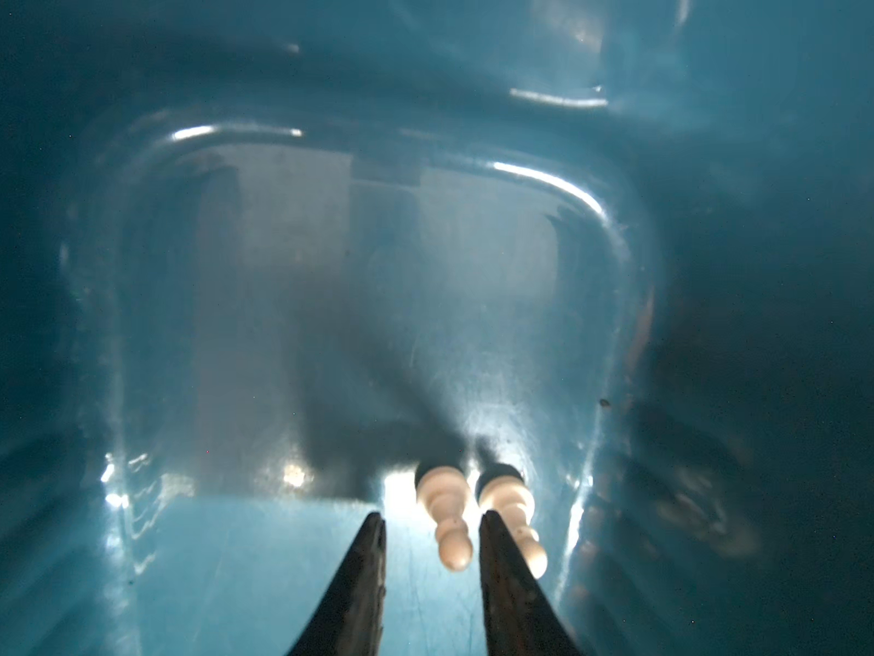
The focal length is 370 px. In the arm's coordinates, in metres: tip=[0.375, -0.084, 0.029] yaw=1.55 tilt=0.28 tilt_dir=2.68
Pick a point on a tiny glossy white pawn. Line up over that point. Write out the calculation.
Tiny glossy white pawn: pixel (444, 492)
Spot straight below the gripper: (430, 536)
Gap right in the picture ≈ 0.005 m
Gap up in the picture ≈ 0.006 m
Picture right, in the arm's axes = (cos(yaw), sin(yaw)) = (cos(1.55), sin(1.55)) = (0.021, 1.000)
Picture up, in the arm's axes = (-sin(yaw), cos(yaw)) = (-1.000, 0.021)
Move = gap right · picture right + gap up · picture up = 0.005 · (0.021, 1.000) + 0.006 · (-1.000, 0.021) = (-0.006, 0.005) m
Goal = tip + move = (0.375, -0.084) + (-0.006, 0.005) = (0.369, -0.079) m
Length of the move = √((-0.006)² + 0.005²) = 0.008 m
Lined up already (within 0.02 m)? 0.008 < 0.02, so yes
